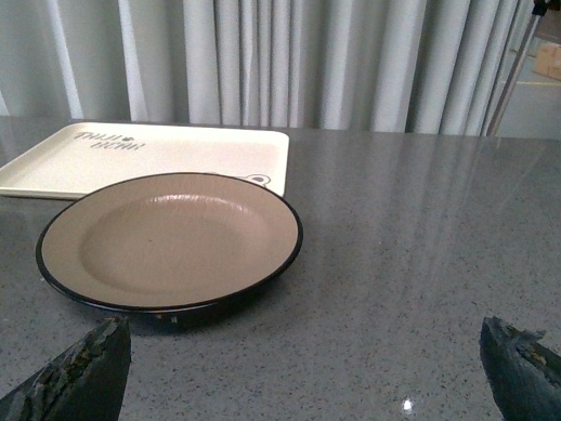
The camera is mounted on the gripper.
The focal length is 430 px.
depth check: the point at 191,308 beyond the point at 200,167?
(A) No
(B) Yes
A
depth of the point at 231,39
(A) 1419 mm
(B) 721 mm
B
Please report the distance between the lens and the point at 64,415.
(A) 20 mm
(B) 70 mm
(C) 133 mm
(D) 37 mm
B
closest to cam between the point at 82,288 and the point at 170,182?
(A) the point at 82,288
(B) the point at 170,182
A
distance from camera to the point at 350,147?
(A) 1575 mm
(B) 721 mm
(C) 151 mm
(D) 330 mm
B
